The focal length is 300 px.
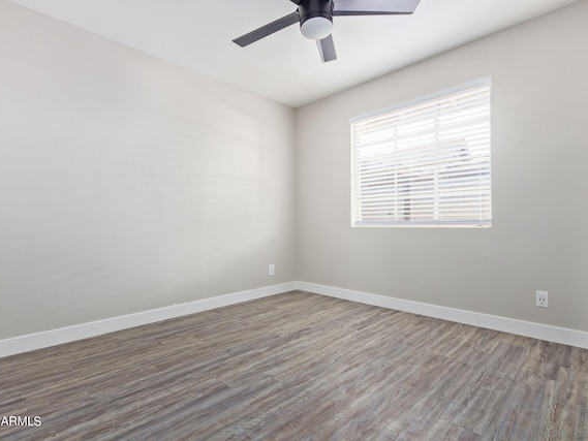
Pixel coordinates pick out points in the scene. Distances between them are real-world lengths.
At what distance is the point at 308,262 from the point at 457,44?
2.89m

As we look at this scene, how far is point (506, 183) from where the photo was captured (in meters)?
2.48

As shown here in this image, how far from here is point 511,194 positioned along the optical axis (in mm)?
2456

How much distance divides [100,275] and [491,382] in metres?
2.92

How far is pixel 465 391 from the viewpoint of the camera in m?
1.62

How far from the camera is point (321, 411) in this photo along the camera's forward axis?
1.47m

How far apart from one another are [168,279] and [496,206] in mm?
3057

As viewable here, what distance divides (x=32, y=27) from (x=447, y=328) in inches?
159

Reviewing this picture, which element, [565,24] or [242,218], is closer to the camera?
[565,24]

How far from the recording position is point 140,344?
7.70 ft

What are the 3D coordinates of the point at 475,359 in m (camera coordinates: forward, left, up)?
(1.99, -1.21, -0.93)

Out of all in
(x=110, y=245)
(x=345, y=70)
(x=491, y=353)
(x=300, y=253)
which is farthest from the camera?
(x=300, y=253)

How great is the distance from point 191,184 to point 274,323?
164cm

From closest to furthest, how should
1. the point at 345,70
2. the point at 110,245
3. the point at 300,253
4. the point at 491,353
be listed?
1. the point at 491,353
2. the point at 110,245
3. the point at 345,70
4. the point at 300,253

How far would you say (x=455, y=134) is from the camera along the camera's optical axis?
281 centimetres

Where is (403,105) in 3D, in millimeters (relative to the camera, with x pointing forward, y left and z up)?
(3141, -1143, 1195)

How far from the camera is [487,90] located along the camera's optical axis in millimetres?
2622

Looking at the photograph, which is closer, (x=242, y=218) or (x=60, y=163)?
(x=60, y=163)

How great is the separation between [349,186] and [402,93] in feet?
3.76

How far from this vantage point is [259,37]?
7.14ft

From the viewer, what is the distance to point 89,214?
8.28 ft

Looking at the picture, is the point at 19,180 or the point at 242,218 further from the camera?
the point at 242,218

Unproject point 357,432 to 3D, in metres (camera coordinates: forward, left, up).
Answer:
(1.32, -0.28, -0.92)
